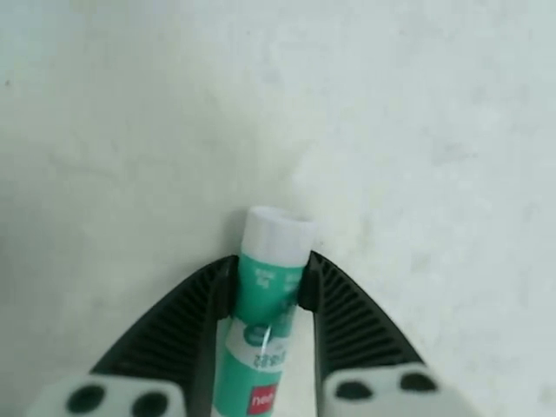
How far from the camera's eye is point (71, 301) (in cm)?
14.4

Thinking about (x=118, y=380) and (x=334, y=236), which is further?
(x=334, y=236)

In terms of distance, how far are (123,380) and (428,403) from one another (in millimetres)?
58

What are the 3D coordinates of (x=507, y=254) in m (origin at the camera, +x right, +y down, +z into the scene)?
(0.086, 0.018, 0.153)

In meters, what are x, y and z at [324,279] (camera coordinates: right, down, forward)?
(0.011, 0.021, 0.117)

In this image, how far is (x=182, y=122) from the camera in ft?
0.444

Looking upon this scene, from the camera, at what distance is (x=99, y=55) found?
12.8 cm

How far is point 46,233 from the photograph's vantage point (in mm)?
138

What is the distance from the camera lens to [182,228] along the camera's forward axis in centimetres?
14.2

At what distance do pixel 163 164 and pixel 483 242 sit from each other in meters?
0.123

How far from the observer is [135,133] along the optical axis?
5.40 inches

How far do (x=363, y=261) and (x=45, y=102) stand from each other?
123mm

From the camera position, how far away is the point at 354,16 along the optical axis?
0.130 meters

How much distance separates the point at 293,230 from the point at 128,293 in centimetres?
6.9

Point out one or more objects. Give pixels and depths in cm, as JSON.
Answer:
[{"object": "green glue stick", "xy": [261, 304], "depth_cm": 12.7}]

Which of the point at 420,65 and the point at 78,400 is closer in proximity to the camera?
the point at 78,400

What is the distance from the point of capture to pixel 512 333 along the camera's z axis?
0.156 metres

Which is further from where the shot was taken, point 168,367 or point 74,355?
point 74,355
